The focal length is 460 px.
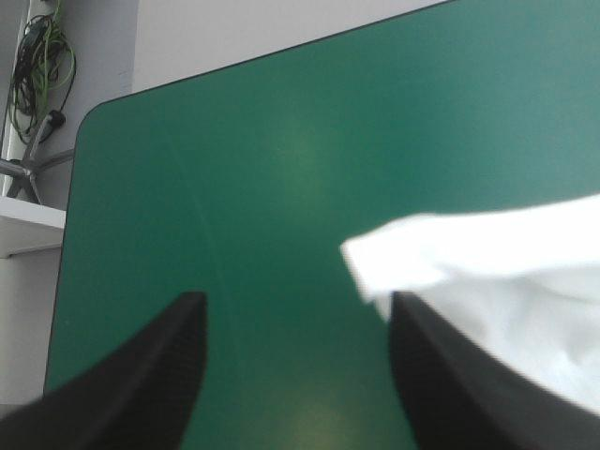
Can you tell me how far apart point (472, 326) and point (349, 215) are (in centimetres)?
9.6

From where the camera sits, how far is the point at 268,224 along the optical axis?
1.044 ft

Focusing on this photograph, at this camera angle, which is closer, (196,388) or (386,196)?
(196,388)

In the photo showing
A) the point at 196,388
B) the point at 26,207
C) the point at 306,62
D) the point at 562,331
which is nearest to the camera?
the point at 196,388

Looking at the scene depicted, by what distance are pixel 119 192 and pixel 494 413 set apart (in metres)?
0.36

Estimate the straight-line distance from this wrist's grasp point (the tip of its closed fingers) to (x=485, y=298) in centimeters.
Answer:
16.3

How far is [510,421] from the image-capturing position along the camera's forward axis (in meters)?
0.07

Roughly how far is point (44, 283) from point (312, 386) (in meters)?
1.54

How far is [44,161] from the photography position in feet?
5.37

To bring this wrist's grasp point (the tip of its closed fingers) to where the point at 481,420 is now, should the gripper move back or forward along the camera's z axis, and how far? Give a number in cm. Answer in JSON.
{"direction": "back", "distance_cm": 5.4}

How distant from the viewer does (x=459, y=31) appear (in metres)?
0.30

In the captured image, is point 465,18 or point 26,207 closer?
point 465,18

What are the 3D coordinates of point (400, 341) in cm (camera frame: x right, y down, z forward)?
(2.4, 3.3, 10.8)

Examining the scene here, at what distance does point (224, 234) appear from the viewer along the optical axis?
0.33 metres

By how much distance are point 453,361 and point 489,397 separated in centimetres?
1.2

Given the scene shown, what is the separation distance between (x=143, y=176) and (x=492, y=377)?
0.34 m

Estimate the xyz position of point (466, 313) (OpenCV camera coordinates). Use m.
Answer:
(0.091, 0.060, 0.249)

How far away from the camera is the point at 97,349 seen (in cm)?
34.8

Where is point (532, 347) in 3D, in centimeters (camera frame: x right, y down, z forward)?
(11.8, 7.3, 23.4)

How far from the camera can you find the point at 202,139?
1.198ft

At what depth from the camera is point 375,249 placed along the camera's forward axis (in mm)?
279

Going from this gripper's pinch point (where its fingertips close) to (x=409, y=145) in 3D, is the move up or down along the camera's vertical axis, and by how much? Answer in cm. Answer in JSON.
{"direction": "up", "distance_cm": 6.7}

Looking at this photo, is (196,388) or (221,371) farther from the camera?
(221,371)

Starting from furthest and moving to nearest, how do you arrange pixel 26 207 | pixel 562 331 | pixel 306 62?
1. pixel 26 207
2. pixel 306 62
3. pixel 562 331

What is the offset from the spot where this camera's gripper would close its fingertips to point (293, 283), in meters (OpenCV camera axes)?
(-0.003, 0.021, 0.178)

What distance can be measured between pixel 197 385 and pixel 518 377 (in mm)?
70

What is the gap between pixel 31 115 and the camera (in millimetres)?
1793
